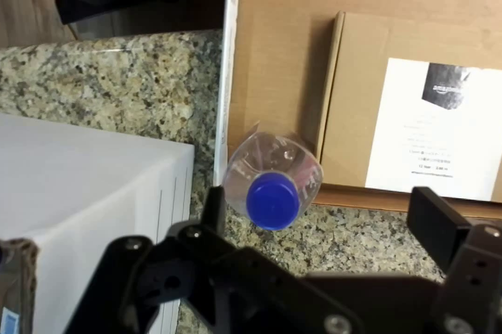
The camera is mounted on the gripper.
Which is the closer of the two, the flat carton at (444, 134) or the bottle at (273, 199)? Pretty sure it's the bottle.
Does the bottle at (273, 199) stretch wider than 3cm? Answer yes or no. Yes
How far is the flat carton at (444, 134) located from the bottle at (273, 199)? 22.9cm or so.
